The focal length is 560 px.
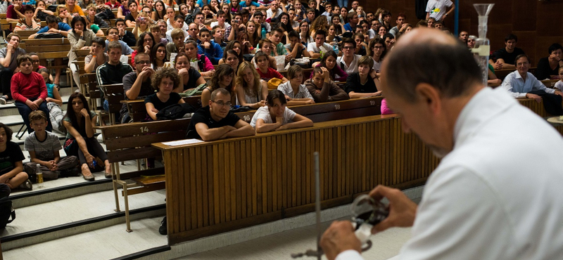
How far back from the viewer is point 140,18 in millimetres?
9336

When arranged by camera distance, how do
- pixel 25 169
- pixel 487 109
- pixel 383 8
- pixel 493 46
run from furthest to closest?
1. pixel 383 8
2. pixel 493 46
3. pixel 25 169
4. pixel 487 109

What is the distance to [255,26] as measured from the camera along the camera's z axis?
9.68 metres

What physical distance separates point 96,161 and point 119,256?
6.02 ft

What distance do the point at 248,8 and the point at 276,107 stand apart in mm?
7516

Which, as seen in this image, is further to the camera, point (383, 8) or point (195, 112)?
point (383, 8)

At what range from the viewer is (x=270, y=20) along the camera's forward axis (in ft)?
39.7

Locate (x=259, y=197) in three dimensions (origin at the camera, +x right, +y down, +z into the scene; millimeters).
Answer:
(-189, 579, 4777)

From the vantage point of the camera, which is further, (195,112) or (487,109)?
(195,112)

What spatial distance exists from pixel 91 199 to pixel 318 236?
453 centimetres

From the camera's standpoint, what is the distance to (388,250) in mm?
4473

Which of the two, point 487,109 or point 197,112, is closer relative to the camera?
point 487,109

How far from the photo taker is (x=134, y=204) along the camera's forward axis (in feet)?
17.2

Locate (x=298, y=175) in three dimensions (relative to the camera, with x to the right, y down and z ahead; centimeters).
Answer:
(15, 40, 498)

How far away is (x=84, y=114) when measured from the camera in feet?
19.4

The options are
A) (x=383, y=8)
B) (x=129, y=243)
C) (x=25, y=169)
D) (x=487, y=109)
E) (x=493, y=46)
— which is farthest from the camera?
(x=383, y=8)

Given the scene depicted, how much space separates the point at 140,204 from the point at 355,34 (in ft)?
17.8

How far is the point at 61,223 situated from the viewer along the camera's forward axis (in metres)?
4.71

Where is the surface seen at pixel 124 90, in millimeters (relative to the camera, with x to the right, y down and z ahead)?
(-1762, -447, 6305)

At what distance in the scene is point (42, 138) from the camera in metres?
5.67

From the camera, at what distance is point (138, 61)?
637cm

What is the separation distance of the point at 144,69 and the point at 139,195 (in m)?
1.42

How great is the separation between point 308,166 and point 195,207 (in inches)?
43.9
